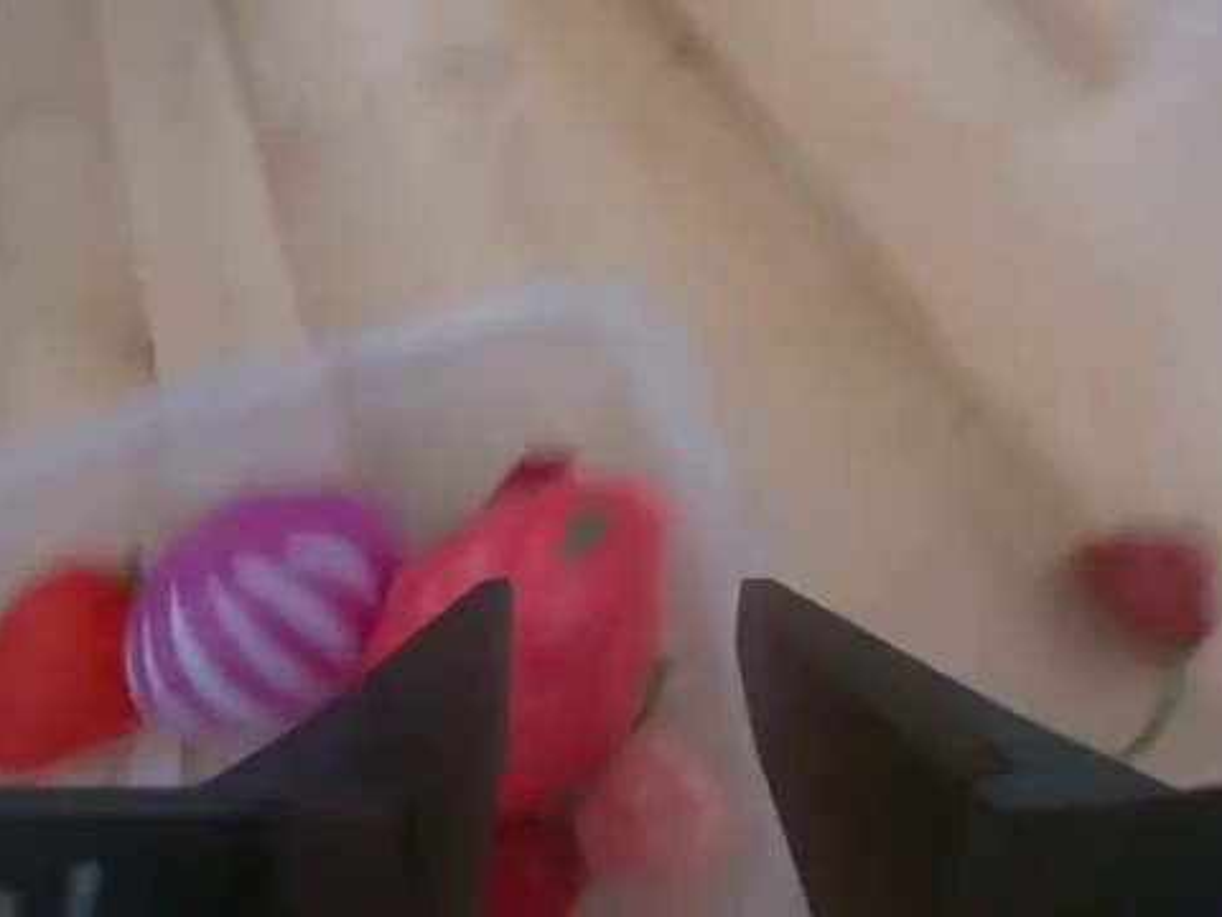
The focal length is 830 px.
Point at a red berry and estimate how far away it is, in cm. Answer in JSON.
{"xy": [52, 668], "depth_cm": 18.4}
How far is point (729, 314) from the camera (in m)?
0.201
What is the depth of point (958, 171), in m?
0.205
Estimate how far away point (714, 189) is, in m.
0.219
